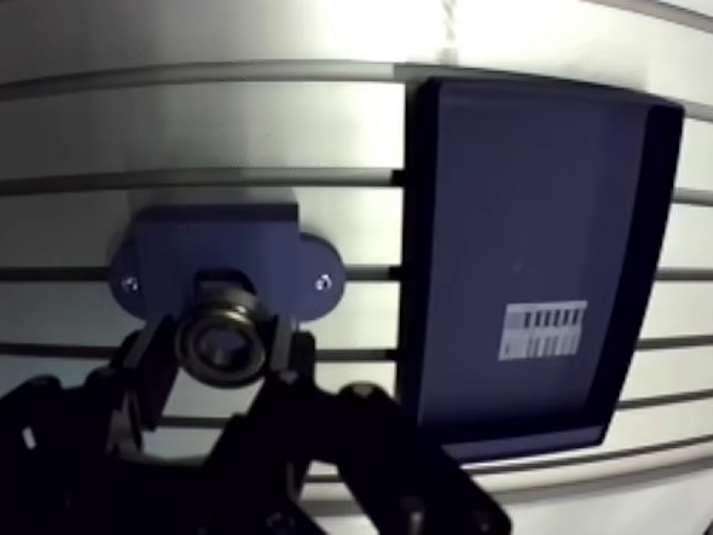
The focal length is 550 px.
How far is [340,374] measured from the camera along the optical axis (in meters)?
0.302

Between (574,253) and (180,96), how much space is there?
212mm

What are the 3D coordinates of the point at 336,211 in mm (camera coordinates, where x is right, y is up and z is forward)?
(-9, 27, 260)

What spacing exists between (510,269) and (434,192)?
0.073m

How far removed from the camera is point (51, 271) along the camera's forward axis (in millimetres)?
264

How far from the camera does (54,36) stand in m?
0.208

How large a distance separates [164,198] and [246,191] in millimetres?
40

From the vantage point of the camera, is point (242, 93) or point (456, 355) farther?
point (456, 355)

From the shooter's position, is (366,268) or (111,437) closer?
(111,437)

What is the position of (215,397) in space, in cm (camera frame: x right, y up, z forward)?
(-8.1, -7.5, 30.1)

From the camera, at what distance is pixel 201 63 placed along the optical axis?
9.01 inches

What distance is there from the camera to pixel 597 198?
26.1 cm

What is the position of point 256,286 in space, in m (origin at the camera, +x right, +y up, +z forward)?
(-0.045, -0.009, 0.245)

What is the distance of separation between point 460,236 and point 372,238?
0.043m

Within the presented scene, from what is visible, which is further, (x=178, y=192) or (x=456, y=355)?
(x=456, y=355)

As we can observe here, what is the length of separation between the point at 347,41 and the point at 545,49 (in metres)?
0.094

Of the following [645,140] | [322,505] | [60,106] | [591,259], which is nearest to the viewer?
[60,106]

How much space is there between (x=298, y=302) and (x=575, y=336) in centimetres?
16.3

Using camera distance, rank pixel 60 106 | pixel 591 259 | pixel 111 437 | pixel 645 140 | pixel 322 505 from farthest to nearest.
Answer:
pixel 322 505 > pixel 591 259 > pixel 645 140 > pixel 60 106 > pixel 111 437

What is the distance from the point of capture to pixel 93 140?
232 millimetres

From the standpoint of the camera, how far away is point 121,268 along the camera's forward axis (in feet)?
0.823

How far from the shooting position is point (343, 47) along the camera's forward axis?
0.226m

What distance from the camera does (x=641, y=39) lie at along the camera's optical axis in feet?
0.763
